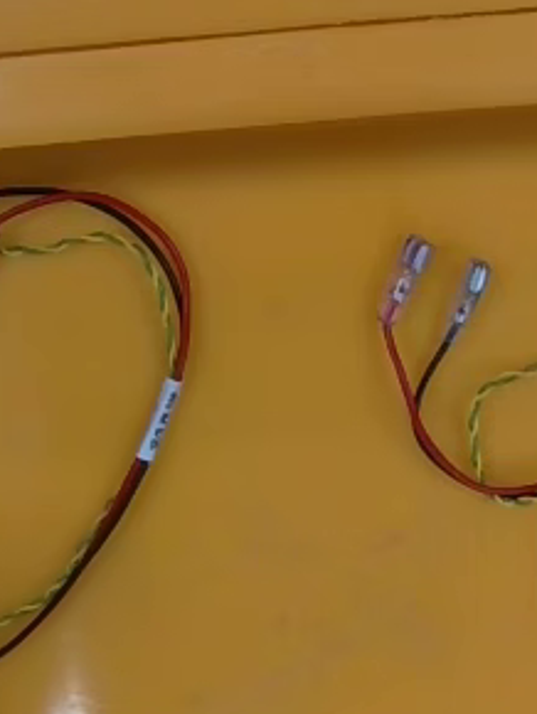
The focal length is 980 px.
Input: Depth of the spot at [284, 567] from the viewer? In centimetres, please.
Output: Roughly 26.8 cm
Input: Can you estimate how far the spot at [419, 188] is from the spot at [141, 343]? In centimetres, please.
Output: Roughly 8.0 cm
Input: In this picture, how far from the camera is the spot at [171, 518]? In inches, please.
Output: Roughly 10.5 in
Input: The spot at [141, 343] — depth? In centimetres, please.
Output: Roughly 25.1 cm
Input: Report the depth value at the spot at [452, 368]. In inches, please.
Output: Roughly 9.7 in
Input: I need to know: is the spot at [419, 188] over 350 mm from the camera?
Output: No
